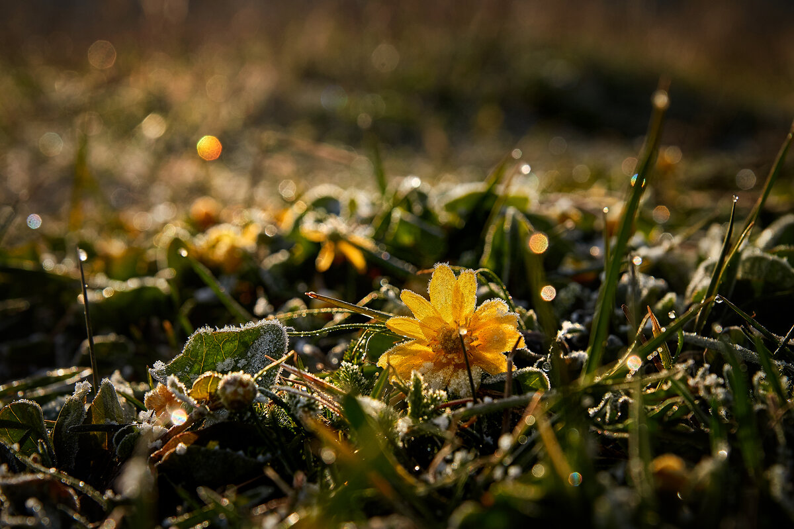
the frosted green leaf located at column 227, row 352 estimated length ... 0.030 m.
the blade of grass with frost located at column 624, row 235 depth from viewpoint ... 0.140 m.
